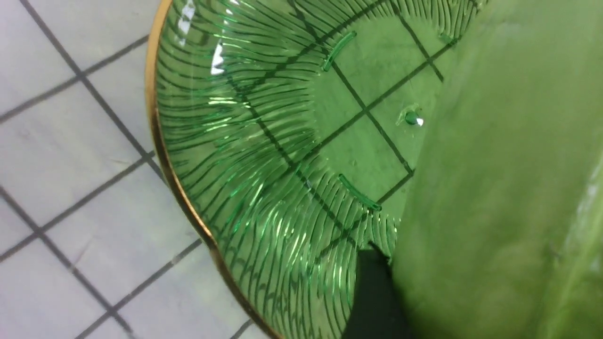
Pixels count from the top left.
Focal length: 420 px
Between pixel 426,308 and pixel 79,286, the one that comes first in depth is pixel 426,308.
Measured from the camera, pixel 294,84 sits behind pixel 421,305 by 11.6 cm.
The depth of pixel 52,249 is 17.3 cm.
